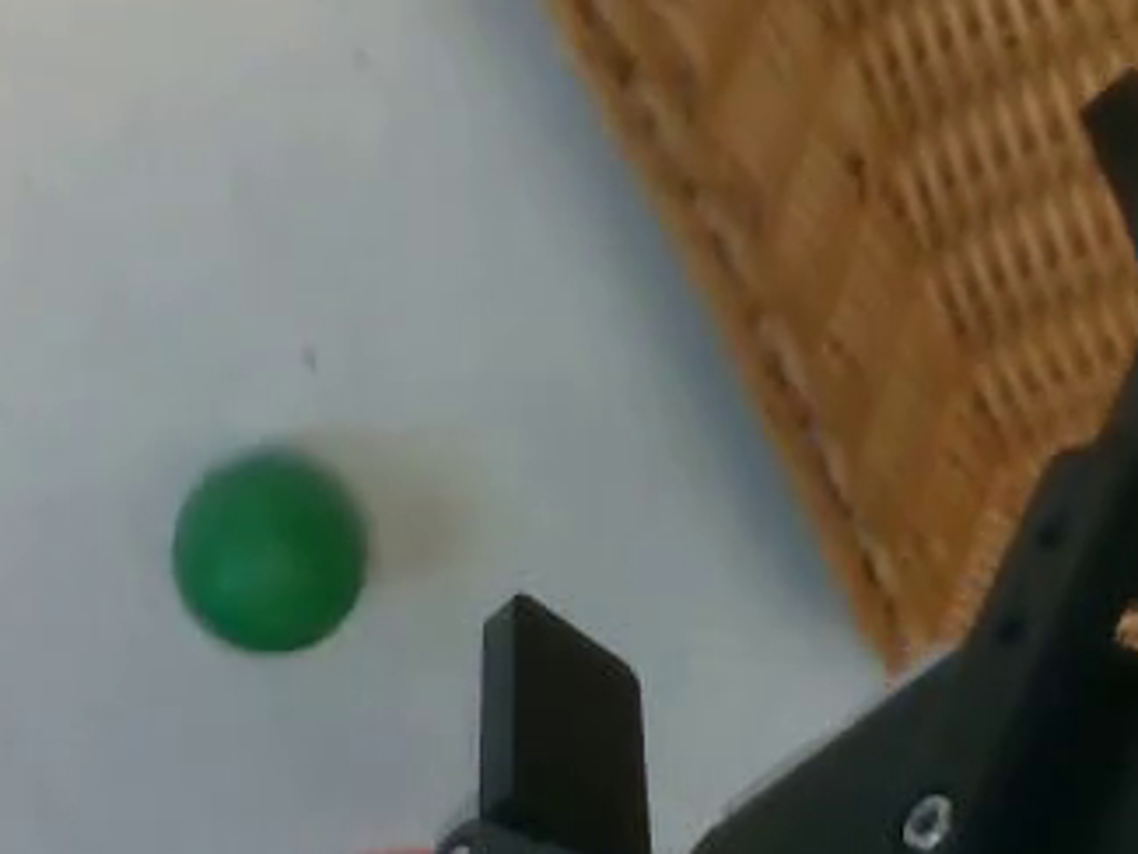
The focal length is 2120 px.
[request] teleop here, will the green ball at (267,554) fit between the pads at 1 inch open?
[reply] No.
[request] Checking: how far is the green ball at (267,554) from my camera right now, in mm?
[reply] 448 millimetres.
